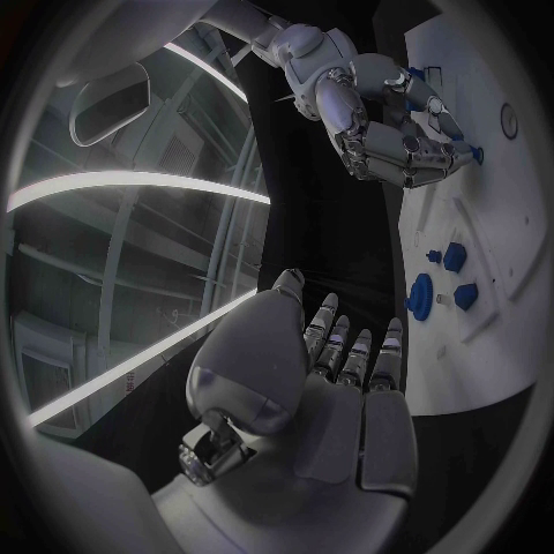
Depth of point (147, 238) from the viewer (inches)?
Roughly 63.0in
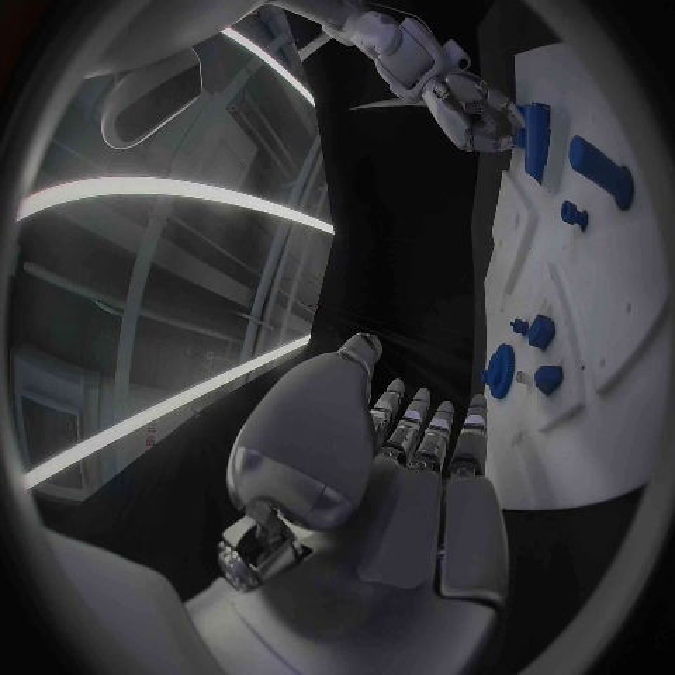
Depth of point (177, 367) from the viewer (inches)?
Roughly 71.5in
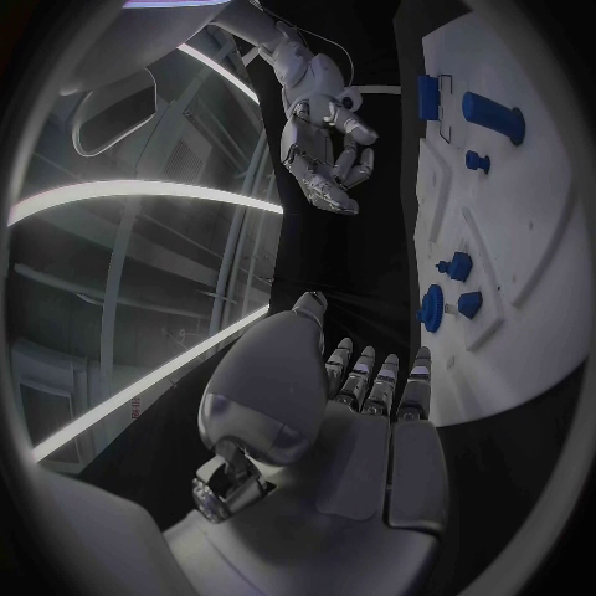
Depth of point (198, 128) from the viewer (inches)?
Roughly 68.8in
